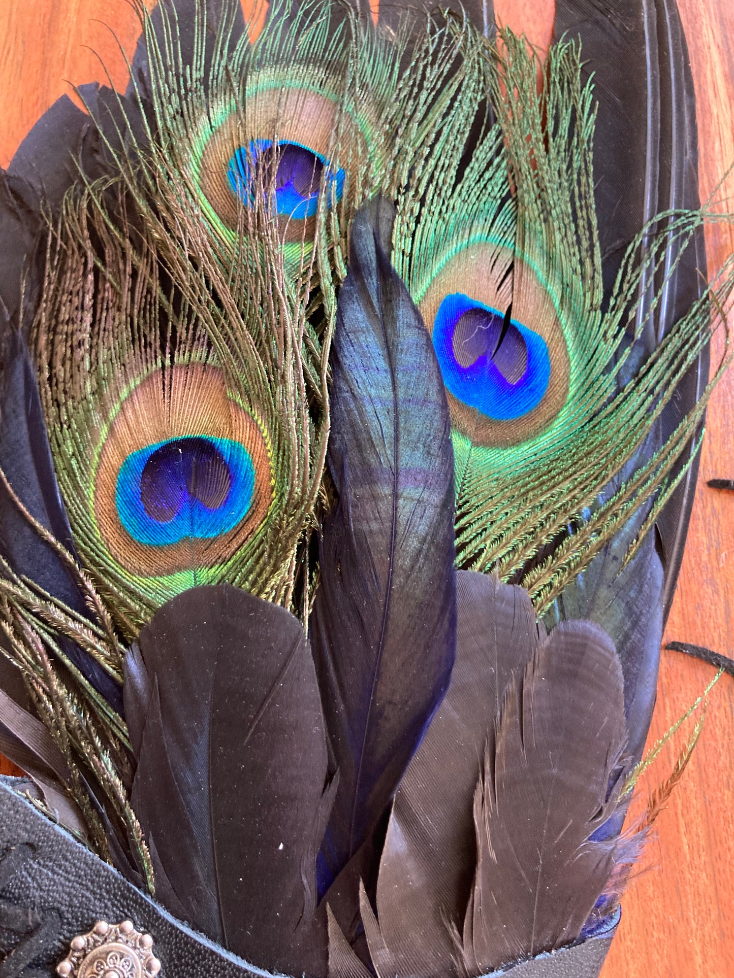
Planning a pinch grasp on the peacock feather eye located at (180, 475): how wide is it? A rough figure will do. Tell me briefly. Around 4 cm, I'd say.
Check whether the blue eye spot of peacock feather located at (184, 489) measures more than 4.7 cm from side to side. No.
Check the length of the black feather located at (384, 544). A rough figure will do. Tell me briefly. My estimate is 14 cm.
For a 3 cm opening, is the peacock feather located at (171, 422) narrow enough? No.
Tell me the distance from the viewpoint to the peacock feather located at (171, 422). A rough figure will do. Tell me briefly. About 24 cm.
